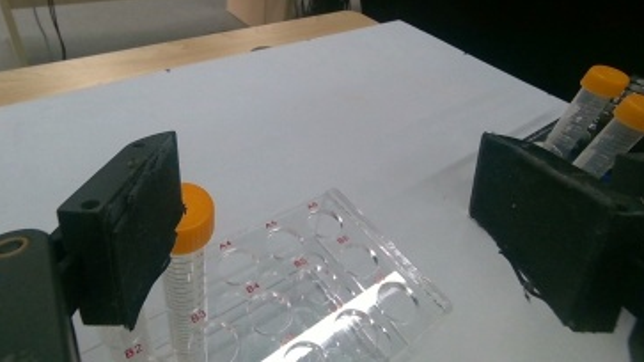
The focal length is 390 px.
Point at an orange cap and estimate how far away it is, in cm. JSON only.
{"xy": [604, 82], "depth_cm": 22.7}
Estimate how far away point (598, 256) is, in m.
0.06
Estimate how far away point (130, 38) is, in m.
1.94
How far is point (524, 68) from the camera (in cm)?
105.0
